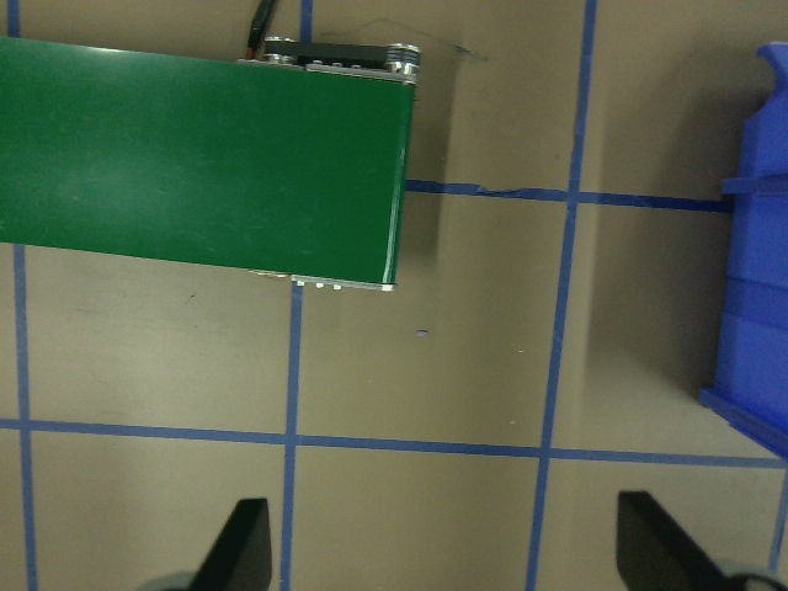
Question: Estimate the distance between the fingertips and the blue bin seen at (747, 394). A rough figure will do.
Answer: 0.42 meters

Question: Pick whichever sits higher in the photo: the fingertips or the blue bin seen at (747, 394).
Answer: the blue bin seen at (747, 394)

